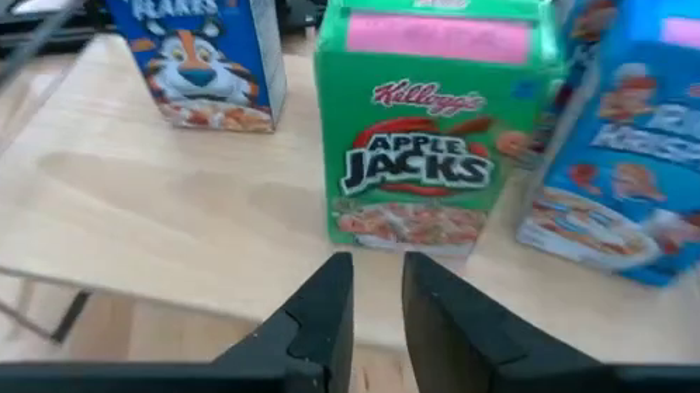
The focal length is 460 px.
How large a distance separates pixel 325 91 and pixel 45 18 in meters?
0.611

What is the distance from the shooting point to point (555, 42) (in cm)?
14.1

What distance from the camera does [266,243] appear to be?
0.777ft

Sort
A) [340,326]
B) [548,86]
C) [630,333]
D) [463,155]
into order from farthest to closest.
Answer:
[630,333] → [463,155] → [548,86] → [340,326]

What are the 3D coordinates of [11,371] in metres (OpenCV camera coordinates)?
(-0.026, 0.013, 0.033)

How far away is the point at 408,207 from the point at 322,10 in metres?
0.463

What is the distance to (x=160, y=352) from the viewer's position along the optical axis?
1.153 feet

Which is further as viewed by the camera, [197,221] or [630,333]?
[197,221]

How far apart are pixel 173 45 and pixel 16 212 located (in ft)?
0.434

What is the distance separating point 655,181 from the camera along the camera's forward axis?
17.9 centimetres

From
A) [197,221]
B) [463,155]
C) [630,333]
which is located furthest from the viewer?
[197,221]

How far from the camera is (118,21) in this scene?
0.227 m

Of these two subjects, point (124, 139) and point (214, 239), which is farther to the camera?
point (124, 139)

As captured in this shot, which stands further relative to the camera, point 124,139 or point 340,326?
point 124,139

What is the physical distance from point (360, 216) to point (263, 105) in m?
0.100

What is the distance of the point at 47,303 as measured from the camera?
37.3cm

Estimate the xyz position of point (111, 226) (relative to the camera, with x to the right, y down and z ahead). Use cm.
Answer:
(-13.1, 1.7, 24.4)

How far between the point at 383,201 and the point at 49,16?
602mm

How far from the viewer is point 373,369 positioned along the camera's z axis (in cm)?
34.8

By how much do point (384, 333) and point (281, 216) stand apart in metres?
0.082

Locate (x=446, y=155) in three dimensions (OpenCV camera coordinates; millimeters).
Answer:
(36, -15, 171)

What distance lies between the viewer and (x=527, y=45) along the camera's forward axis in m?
0.138

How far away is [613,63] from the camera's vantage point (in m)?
0.155
